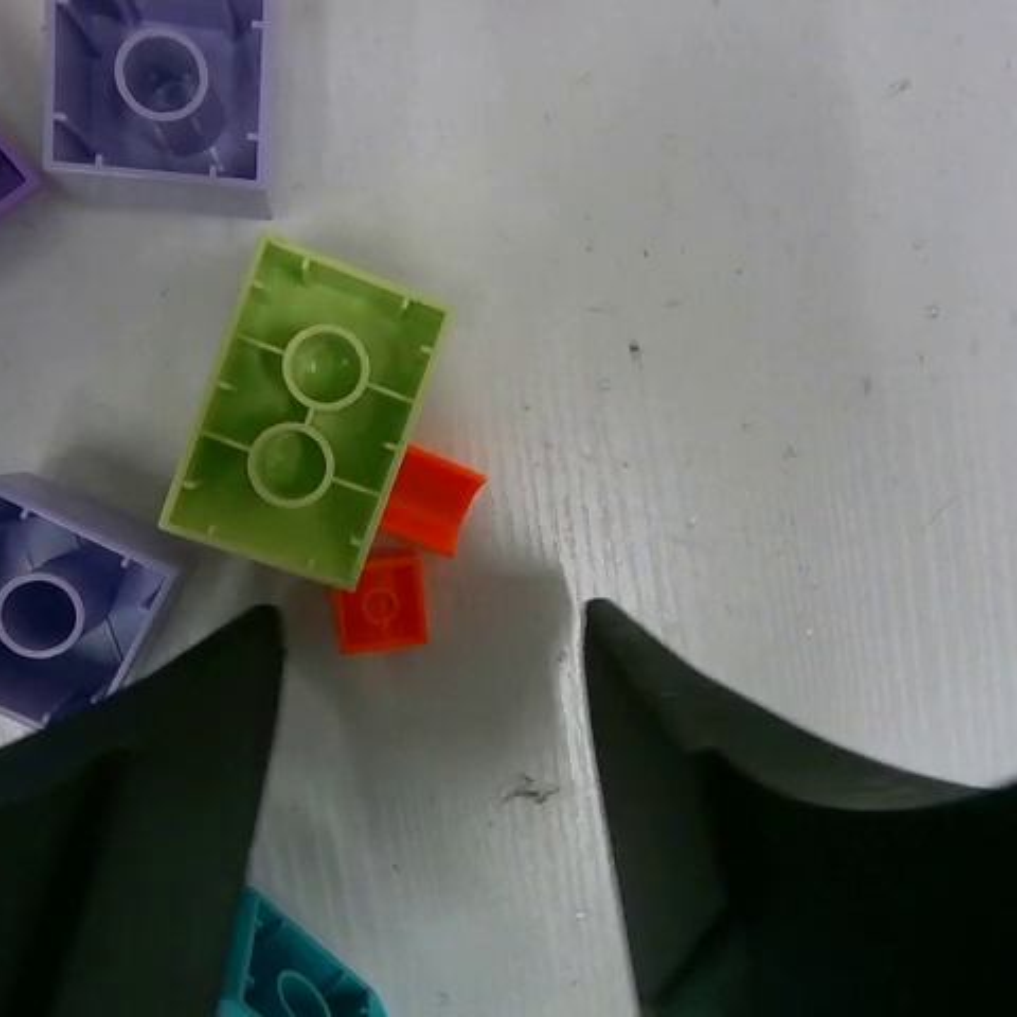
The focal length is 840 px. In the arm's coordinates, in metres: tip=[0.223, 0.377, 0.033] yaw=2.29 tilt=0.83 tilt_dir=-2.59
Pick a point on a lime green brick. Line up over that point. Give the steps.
Lime green brick: at (306, 409)
Spot straight below the gripper: (432, 622)
Offset right in the picture ≈ -0.022 m
Offset up in the picture ≈ 0.036 m
Picture right, in the arm's axes = (cos(yaw), sin(yaw)) = (cos(2.29), sin(2.29)) = (-0.659, 0.752)
Picture up, in the arm's axes = (-sin(yaw), cos(yaw)) = (-0.752, -0.659)
Move = offset right × picture right + offset up × picture up = -0.022 × (-0.659, 0.752) + 0.036 × (-0.752, -0.659) = (-0.013, -0.040) m
Target = tip + move = (0.223, 0.377) + (-0.013, -0.040) = (0.210, 0.337) m
Distance to move = √((-0.013)² + (-0.040)²) = 0.042 m
Lined up before moving (within 0.02 m)? 0.042 ≥ 0.02, so no
